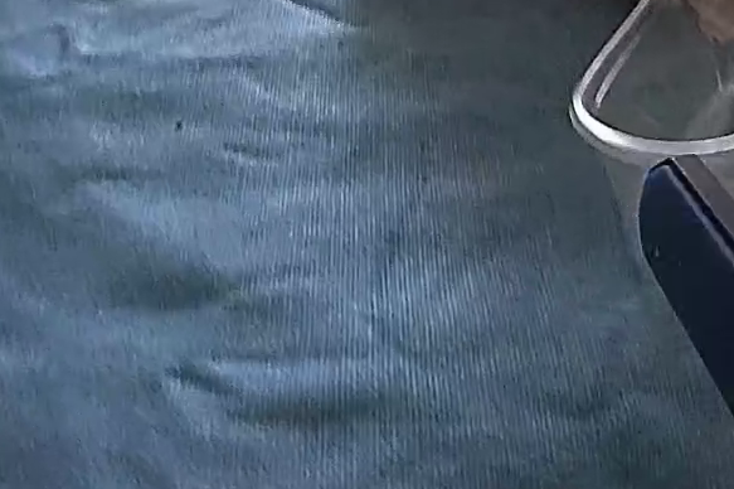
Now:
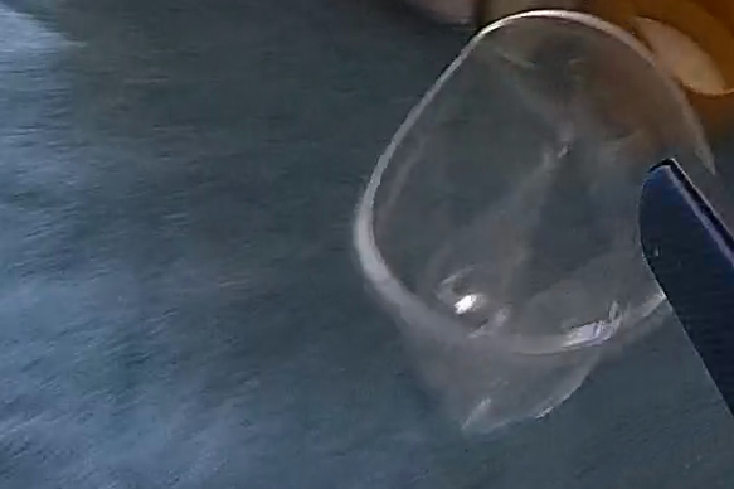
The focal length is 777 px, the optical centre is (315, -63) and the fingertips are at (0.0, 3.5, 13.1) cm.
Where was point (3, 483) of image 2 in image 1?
[269, 325]
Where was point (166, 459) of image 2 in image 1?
[413, 312]
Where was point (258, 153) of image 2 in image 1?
[504, 100]
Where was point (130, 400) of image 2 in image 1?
[387, 267]
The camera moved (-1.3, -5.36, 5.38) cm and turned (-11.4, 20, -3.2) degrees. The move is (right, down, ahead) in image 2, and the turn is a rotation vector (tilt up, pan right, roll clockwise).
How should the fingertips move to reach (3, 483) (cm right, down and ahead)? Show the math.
Same point in image 1: (269, 325)
Lens distortion: too large to triangulate
Depth by eye ≈ 12.1 cm
Right of the camera ≈ -6.4 cm
Down from the camera ≈ 11.2 cm
From the fingertips = (right, down, depth) - fingertips = (-6.4, 11.2, 12.1) - (0.0, 3.5, 13.1) = (-6.4, 7.7, -1.0) cm
Would closing now pinch that exact spot? no
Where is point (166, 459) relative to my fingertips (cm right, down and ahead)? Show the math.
Same point in image 1: (413, 312)
Lens distortion: too large to triangulate
Depth by eye ≈ 13.5 cm
Right of the camera ≈ -3.1 cm
Down from the camera ≈ 11.0 cm
From the fingertips = (right, down, depth) - fingertips = (-3.1, 11.0, 13.5) - (0.0, 3.5, 13.1) = (-3.1, 7.5, 0.4) cm
Would closing now pinch that exact spot? no
